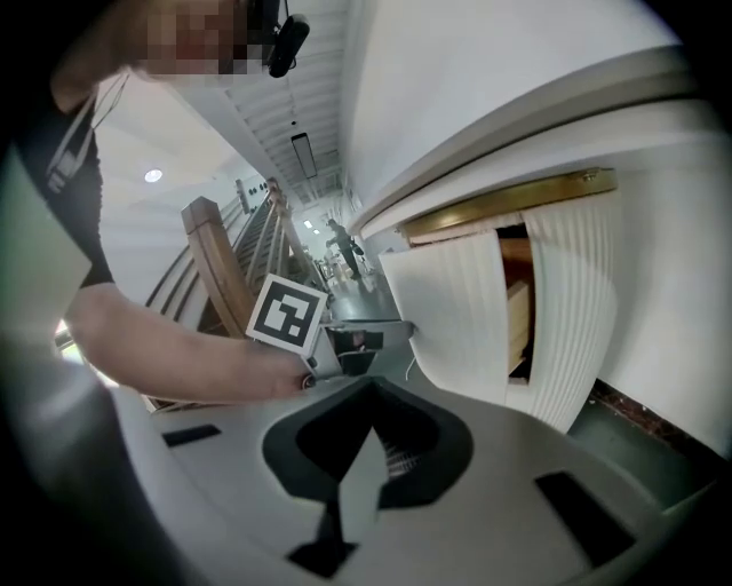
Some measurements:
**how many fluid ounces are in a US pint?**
There are 16 US fluid ounces in a US pint.

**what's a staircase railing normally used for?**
It gives people something to hold and keeps them from falling off the side.

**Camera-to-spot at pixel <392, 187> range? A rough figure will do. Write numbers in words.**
Eleven centimetres.

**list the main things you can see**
person's arm, square black-and-white marker, wooden post and railing, white cabinet, gripper, person in the background

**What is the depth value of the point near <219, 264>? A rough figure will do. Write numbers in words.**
Sixty-seven centimetres.

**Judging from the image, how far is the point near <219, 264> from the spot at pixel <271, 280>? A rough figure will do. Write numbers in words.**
Eighty-three centimetres.

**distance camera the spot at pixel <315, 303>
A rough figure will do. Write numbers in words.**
Sixteen centimetres.

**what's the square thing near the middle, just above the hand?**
a black-and-white fiducial marker

